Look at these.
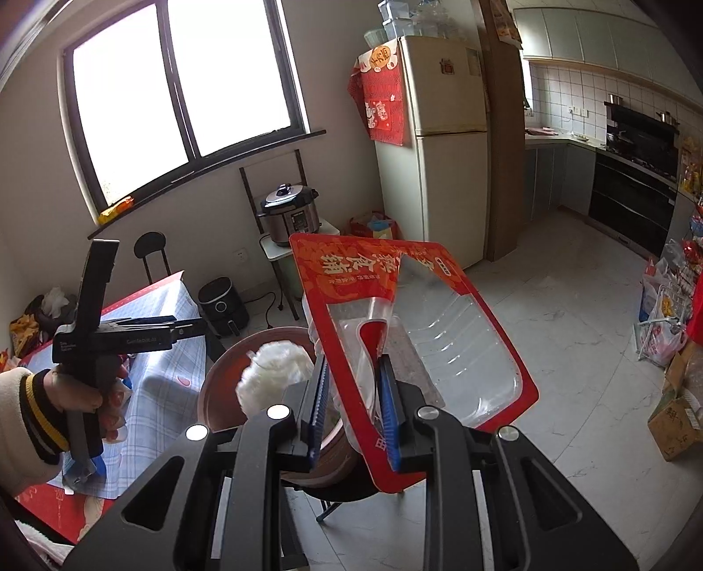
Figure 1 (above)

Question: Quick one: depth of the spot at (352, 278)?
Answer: approximately 0.15 meters

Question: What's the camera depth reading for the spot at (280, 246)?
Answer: approximately 1.35 meters

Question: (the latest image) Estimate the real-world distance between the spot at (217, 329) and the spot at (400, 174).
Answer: approximately 1.37 meters

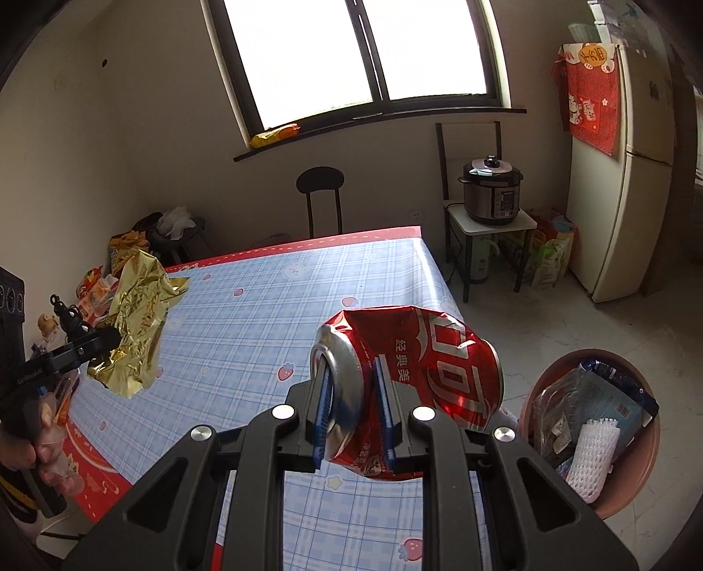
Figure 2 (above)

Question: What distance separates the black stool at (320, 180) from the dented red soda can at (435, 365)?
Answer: approximately 1.17 meters

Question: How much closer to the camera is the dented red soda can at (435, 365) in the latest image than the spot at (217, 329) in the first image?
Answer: 1.35 meters

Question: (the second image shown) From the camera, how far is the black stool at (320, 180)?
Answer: approximately 1.14 meters

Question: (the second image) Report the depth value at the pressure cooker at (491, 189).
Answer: approximately 0.94 meters

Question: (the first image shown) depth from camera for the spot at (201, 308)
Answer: approximately 1.56 meters

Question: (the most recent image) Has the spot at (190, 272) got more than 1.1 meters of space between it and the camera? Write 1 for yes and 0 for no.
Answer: 0

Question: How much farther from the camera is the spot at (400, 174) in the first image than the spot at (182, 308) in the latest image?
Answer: 0.75 meters

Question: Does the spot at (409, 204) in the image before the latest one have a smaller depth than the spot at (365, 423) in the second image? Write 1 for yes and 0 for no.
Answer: 0

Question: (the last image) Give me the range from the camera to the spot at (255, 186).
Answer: approximately 1.32 meters

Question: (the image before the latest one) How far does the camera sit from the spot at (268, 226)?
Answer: approximately 1.29 meters

